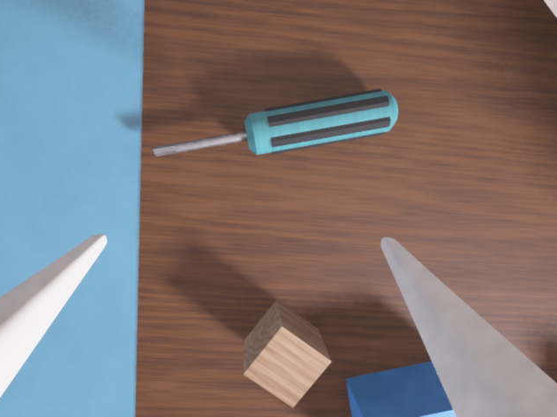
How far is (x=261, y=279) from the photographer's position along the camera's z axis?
163 mm

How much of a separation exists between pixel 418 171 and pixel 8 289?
0.217 m

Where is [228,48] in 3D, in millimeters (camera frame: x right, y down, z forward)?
(-24, -76, 147)

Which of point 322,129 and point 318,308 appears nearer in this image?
point 322,129

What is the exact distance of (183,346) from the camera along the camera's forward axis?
164 mm

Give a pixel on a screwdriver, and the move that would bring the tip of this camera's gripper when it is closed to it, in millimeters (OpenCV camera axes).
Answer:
(306, 124), offset (24, -47, 33)

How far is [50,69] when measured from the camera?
0.142m

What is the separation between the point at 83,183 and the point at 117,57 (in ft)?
0.205

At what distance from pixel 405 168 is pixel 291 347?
0.103 m

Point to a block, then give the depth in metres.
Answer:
[285, 354], 0.139 metres

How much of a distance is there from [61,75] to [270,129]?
0.337ft

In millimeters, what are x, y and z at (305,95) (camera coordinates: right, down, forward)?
(13, -55, 153)

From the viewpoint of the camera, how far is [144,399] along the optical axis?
0.166 metres

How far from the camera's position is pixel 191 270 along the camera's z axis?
159mm

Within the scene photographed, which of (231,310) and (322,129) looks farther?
(231,310)

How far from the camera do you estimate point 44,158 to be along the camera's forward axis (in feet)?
0.480

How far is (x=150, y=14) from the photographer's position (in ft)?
0.466

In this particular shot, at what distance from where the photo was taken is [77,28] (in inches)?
5.53
